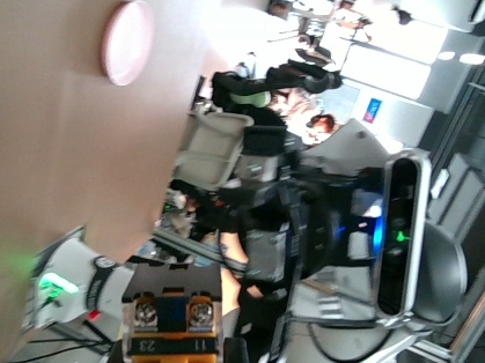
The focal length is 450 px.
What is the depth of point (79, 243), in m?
1.073
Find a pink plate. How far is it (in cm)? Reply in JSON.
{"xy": [129, 42], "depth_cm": 96.9}
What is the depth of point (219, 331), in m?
0.130
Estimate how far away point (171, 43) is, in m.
1.222
